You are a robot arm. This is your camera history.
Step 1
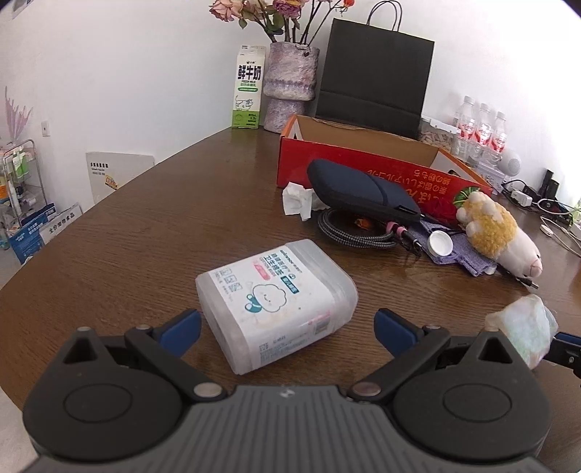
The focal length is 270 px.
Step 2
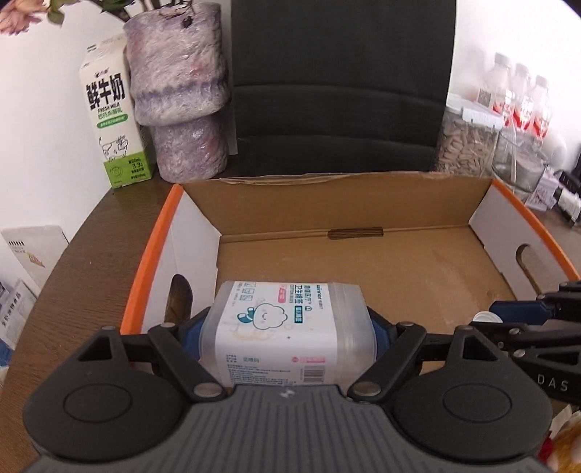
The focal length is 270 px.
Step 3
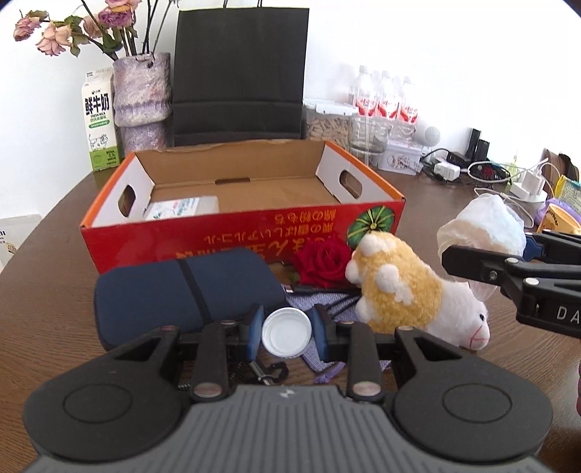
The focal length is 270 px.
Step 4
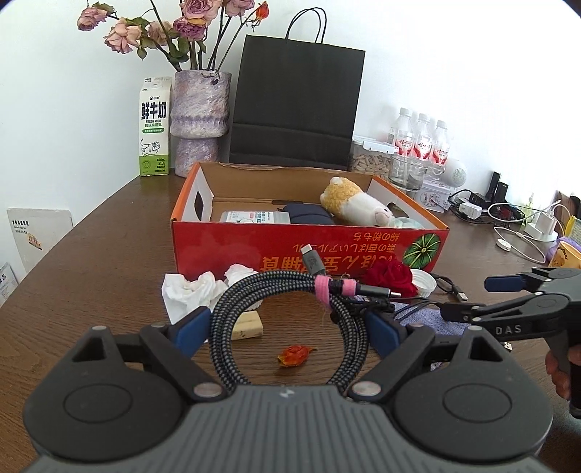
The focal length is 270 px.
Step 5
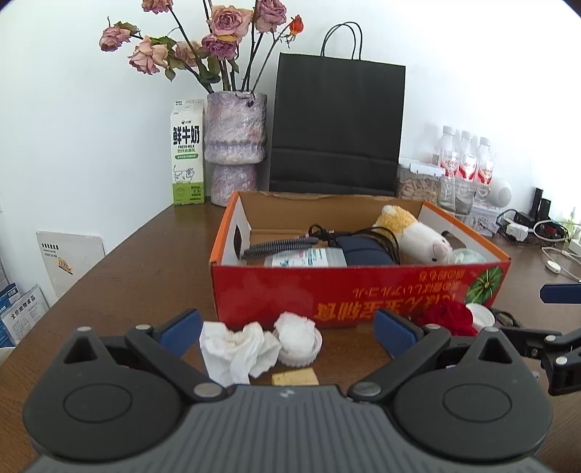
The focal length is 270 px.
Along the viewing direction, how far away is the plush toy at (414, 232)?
33.1cm
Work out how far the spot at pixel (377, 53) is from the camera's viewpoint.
49.8cm
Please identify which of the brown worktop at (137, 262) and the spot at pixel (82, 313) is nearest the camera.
the spot at pixel (82, 313)
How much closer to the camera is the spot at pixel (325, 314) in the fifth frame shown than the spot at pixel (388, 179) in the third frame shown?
28.3cm
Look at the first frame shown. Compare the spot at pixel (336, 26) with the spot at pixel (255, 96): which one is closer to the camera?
the spot at pixel (336, 26)
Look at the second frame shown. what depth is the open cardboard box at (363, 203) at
24.0cm
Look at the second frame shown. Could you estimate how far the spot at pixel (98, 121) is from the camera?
28.5cm
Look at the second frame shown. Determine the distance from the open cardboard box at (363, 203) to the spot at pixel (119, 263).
25.4cm
